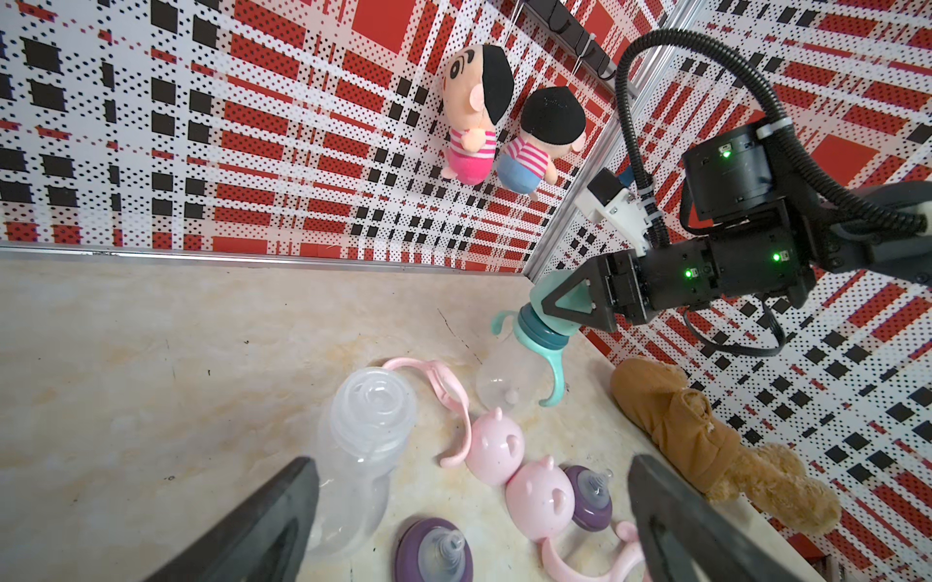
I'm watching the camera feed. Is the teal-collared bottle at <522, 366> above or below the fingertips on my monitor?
In the image, the teal-collared bottle at <522, 366> is above the fingertips.
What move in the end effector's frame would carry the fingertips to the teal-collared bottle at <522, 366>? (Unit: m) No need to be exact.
Move 0.06 m right, 0.18 m down and 0.26 m forward.
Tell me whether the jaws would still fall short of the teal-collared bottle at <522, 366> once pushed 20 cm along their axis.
Yes.
